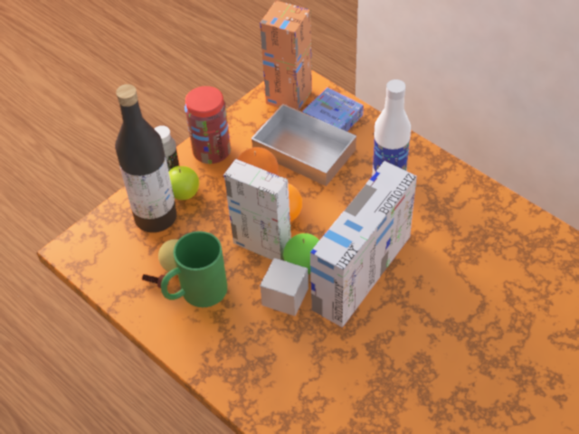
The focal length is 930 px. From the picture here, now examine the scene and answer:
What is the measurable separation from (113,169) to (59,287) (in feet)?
1.52

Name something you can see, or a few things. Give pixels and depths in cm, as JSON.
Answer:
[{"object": "jar", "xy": [207, 125], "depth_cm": 161.7}, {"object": "bottle", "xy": [144, 166], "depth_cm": 147.5}]

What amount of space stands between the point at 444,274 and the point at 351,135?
324mm

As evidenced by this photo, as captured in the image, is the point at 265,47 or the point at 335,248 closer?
the point at 335,248

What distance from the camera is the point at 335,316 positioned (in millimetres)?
1462

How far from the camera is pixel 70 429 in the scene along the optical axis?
7.866 feet

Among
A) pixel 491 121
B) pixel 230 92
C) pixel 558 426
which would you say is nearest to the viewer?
pixel 558 426

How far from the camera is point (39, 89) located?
320.1 cm

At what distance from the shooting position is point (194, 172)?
5.359ft

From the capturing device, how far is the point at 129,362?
251.6cm

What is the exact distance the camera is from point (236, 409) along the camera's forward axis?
4.564 feet

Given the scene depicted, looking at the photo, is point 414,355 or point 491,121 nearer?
point 414,355

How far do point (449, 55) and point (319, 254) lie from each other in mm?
689

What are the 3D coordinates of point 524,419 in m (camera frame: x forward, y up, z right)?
(1.365, -0.298, 0.346)

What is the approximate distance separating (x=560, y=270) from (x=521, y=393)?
0.803 ft

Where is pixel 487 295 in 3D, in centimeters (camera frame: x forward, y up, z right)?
(150.3, -12.7, 32.1)

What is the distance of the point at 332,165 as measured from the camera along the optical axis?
1.64 metres

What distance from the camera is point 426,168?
1.68 meters
